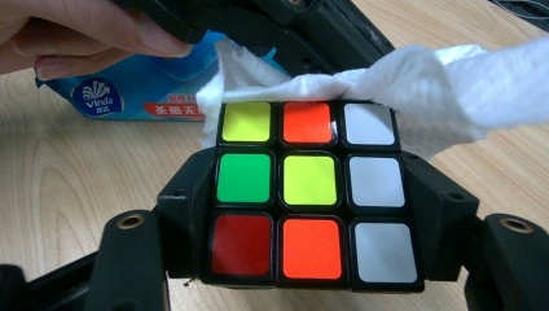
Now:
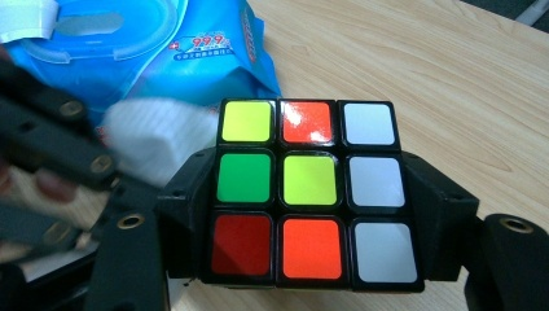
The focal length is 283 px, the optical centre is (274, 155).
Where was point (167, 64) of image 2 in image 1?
hidden
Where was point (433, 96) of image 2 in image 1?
[509, 128]
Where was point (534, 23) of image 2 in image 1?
out of view
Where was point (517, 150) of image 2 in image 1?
out of view
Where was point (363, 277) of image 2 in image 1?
on the gripper
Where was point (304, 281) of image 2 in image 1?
on the gripper
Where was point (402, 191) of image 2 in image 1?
on the gripper
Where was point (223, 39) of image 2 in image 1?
hidden
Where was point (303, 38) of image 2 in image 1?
hidden
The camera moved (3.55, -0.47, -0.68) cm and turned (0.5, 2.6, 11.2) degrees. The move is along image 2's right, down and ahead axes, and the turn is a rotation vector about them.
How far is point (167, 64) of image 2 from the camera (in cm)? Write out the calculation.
Match in image 1: hidden, so can't triangulate
Depth ~ 17.9 cm
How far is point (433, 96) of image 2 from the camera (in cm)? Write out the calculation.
Match in image 1: (509, 128)
Lens distortion: small
With the camera's turn undone = (509, 128) rotated by (-0.5, -2.6, -11.2) degrees = (479, 89)
Shift in x = 479 - 433 = 46 px
Pixels from centre = 479 - 274 = 205 px
Depth = (focal length * move right - pixels from centre * move ahead) / shift = (283 * 3.55 - 205 * (-0.68)) / 46 = (1004.65 - (-139.4)) / 46 = 1144.05 / 46 = 24.9 cm
